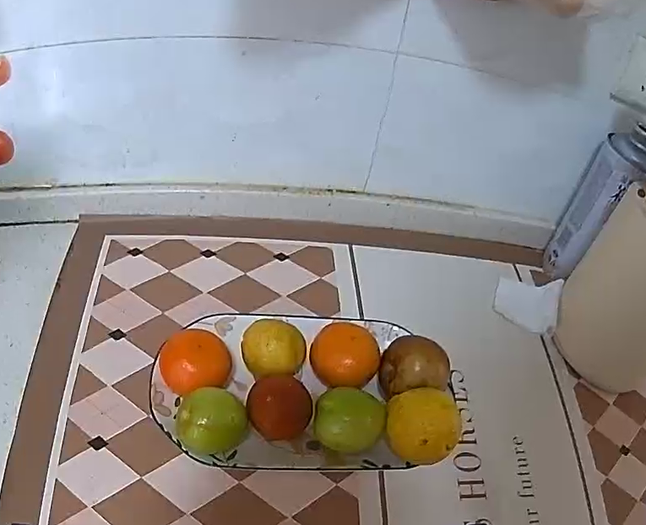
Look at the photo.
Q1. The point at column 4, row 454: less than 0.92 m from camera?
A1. Yes.

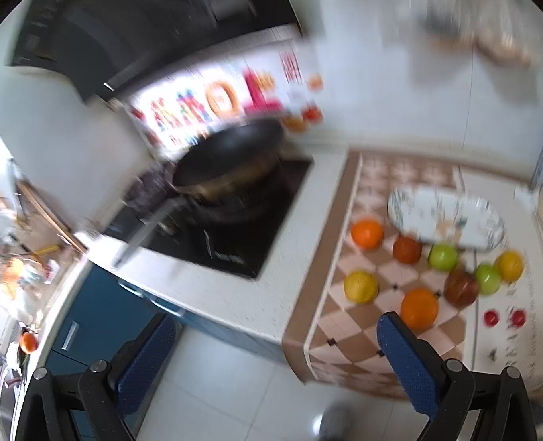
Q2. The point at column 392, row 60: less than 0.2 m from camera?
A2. No.

